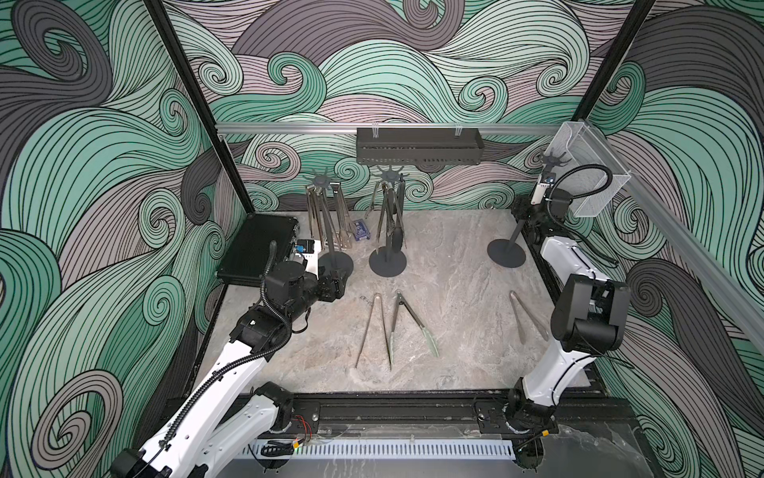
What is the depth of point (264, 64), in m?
0.83
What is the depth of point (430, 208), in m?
1.27
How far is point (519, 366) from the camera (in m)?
0.84
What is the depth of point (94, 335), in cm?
58.3
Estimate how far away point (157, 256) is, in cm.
75.4
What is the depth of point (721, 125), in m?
0.57
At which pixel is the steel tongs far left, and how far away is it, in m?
(314, 191), 0.732 m
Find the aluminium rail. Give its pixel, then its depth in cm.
(221, 128), 96.5 cm
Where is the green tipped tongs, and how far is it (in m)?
(399, 298), 0.961 m
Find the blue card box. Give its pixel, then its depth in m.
(361, 231), 1.147 m
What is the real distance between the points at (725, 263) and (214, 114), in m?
1.35
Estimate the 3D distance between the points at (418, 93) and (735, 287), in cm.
84.3
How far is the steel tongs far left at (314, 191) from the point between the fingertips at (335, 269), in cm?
20.4
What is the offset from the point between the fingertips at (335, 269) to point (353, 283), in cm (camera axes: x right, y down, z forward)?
2.4, 7.9, 27.6
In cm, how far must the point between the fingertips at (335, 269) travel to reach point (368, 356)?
30.6
